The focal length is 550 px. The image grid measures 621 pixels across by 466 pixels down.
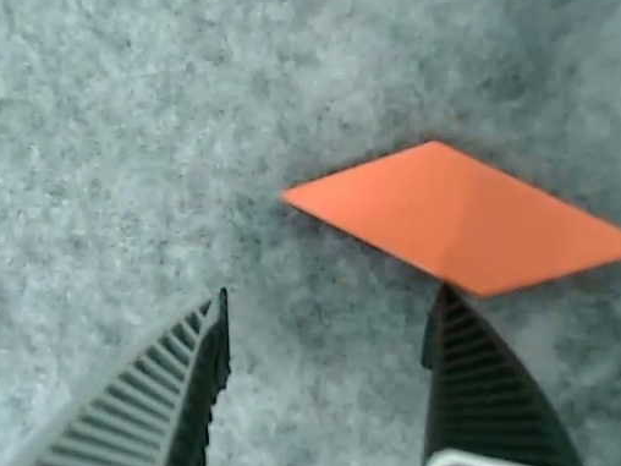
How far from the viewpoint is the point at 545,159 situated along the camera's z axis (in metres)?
0.122

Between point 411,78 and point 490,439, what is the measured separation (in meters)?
0.075

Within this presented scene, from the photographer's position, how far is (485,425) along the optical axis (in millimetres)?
87

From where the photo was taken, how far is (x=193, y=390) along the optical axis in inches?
3.73

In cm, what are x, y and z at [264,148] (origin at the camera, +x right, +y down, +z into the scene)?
(-1.1, -1.9, 12.6)

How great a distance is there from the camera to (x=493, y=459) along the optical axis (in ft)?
0.264

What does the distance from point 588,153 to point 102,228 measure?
0.365ft

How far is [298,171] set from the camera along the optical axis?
0.414 ft

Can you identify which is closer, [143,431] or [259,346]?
[143,431]

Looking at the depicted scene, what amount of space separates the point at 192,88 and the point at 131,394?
0.069 meters

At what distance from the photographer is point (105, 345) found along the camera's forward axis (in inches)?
5.30

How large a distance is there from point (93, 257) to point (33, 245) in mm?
15

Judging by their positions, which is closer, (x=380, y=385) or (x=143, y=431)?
(x=143, y=431)

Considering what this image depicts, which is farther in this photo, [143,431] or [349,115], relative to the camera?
[349,115]

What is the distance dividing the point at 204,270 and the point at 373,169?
1.82 inches

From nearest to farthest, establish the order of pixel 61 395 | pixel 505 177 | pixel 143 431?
1. pixel 143 431
2. pixel 505 177
3. pixel 61 395

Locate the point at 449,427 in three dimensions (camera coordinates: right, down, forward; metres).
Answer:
(0.021, 0.030, 0.086)

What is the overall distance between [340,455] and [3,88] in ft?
0.389

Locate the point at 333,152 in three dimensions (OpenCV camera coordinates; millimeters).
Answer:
(5, -18, 125)

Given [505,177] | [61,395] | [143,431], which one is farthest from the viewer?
[61,395]

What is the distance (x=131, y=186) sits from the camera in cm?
13.0

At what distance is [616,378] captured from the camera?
126 mm

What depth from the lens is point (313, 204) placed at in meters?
0.121
